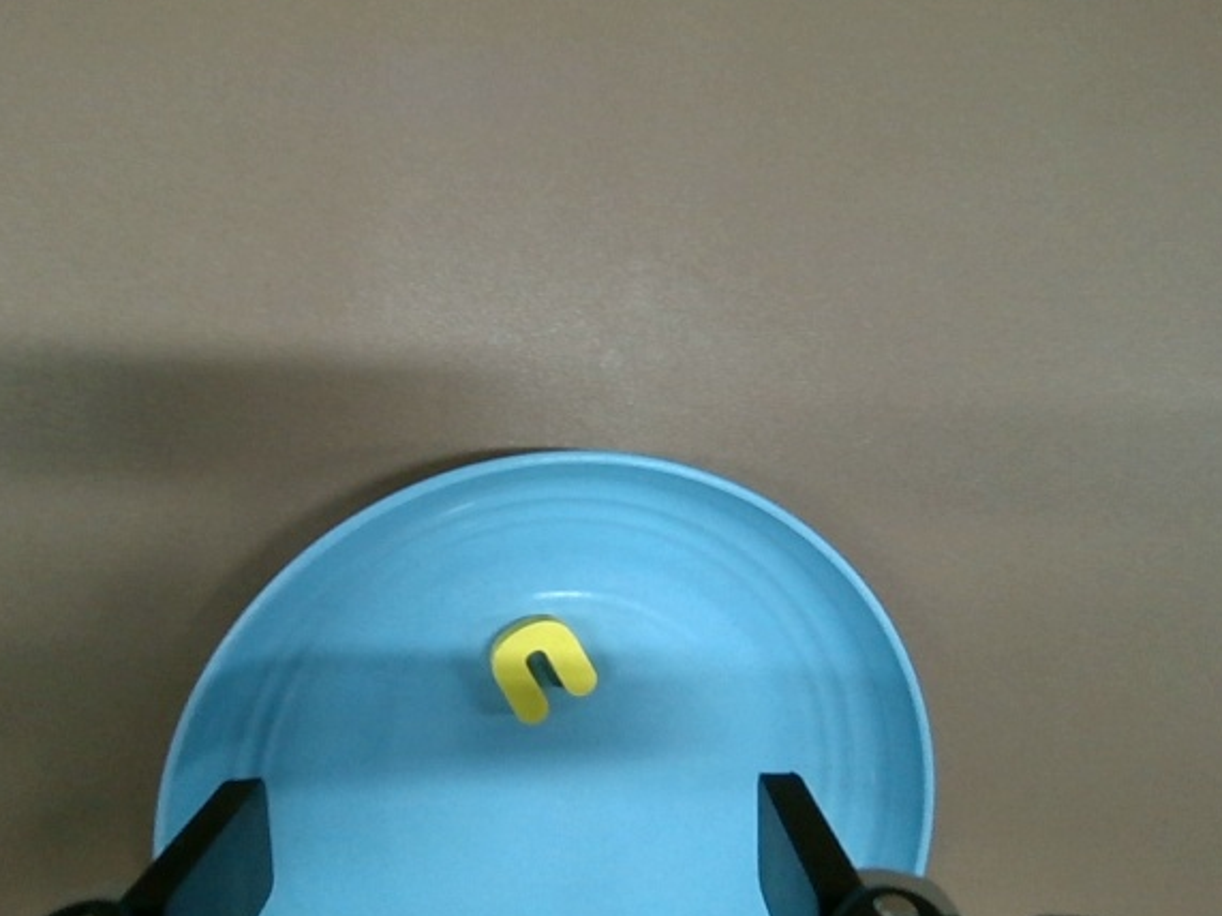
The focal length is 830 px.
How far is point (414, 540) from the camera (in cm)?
20.1
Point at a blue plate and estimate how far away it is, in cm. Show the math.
Pixel: (467, 850)
Endpoints: (180, 723), (925, 723)
Size in pixels = 925 - 180 = 745 px
Physical size ≈ 18.4 cm
Distance = focal length * physical size / size in pixels = 830 * 18.4 / 745 = 20.5 cm
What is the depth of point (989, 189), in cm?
23.1
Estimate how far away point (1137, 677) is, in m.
0.260
